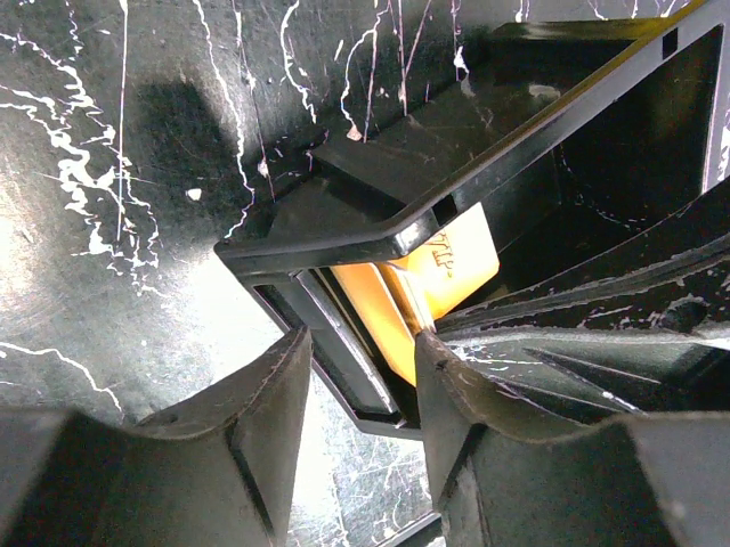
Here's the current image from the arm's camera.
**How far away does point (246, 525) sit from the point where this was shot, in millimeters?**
84 mm

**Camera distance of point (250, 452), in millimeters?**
85 mm

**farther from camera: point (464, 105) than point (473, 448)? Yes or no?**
yes

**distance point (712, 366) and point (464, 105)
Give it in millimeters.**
116 mm

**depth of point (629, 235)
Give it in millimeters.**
221 mm

